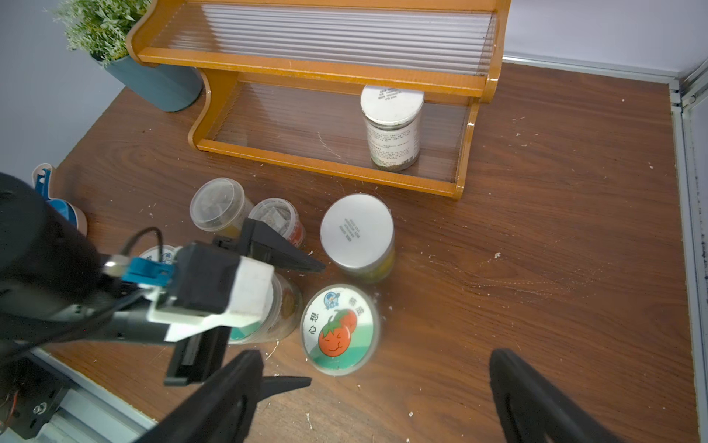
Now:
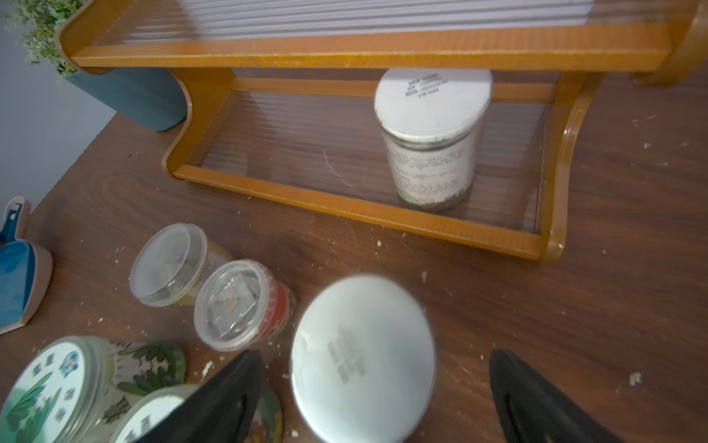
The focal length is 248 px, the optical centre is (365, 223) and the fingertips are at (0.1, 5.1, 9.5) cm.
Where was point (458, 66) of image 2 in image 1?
[403, 88]
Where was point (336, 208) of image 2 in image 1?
[331, 169]
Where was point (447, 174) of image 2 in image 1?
[402, 145]
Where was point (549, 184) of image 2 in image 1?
[461, 155]
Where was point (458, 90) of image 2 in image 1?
[407, 97]
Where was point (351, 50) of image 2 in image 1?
[350, 74]
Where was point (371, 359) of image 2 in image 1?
[362, 231]
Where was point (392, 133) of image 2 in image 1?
[371, 119]
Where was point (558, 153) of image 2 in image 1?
[465, 136]
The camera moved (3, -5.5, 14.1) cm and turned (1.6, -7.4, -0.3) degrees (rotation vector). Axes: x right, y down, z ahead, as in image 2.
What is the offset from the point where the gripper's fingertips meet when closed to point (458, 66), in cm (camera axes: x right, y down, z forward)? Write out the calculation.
Same point in image 1: (403, 88)
Lens distortion: small, but non-square pixels can throw off triangulation
Depth ≈ 13.7 cm
Right of the camera ≈ 5.1 cm
Down from the camera ≈ -8.1 cm
From the fingertips = (right, down, depth) - fingertips = (5.1, -8.1, 13.7) - (0.1, 5.1, 9.5) = (5.0, -13.2, 4.2) cm
Would closing now pinch that exact spot? no
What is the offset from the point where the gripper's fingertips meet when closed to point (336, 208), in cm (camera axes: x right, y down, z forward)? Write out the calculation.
Same point in image 1: (331, 169)
Lens distortion: small, but non-square pixels can throw off triangulation
Depth ≈ 27.8 cm
Right of the camera ≈ -3.2 cm
Down from the camera ≈ -1.5 cm
From the fingertips = (right, down, depth) - fingertips = (-3.2, -1.5, 27.8) - (0.1, 5.1, 9.5) = (-3.3, -6.6, 18.3) cm
Would closing now pinch that exact spot? no
